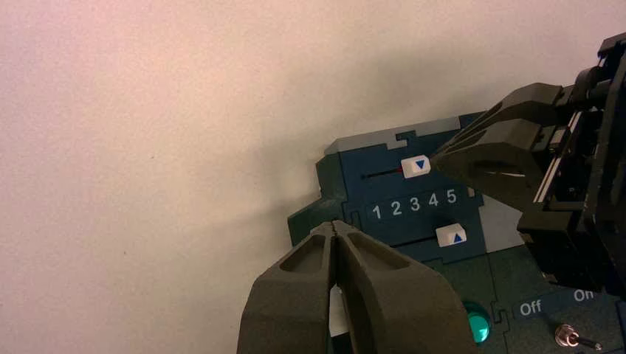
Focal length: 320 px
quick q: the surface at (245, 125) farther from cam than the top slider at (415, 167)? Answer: Yes.
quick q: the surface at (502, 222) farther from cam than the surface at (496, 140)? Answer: Yes.
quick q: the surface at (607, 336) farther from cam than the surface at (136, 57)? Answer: No.
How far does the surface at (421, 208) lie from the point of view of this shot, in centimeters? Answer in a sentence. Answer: It's about 24 centimetres away.
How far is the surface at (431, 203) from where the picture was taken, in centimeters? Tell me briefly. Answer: Around 24 centimetres.
